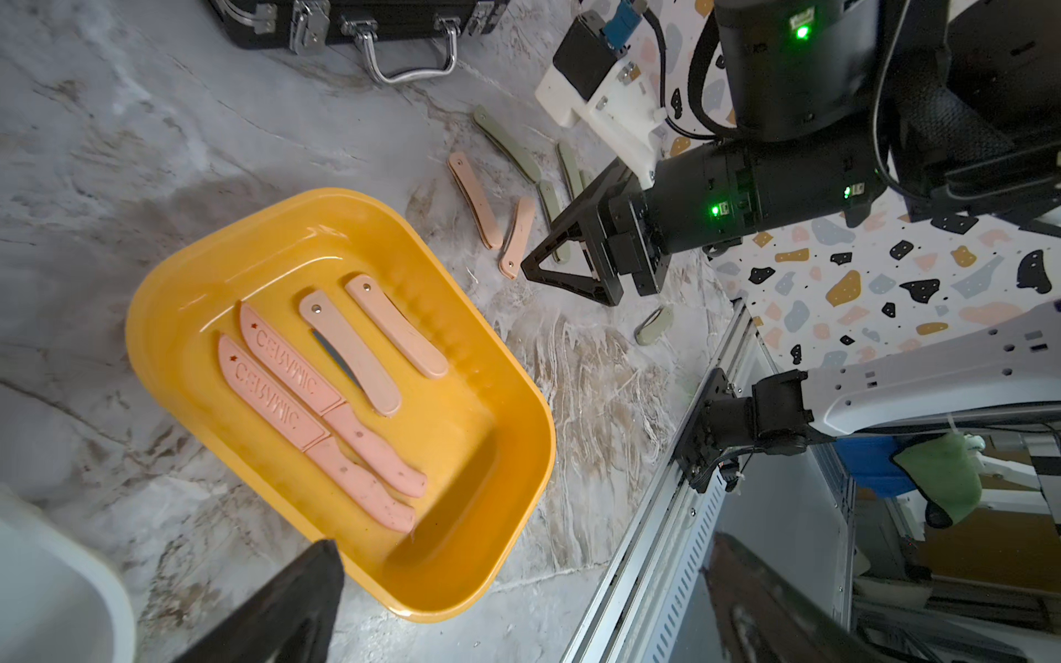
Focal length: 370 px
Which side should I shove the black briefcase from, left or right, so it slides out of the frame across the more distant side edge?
left

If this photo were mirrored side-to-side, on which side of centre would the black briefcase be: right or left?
right

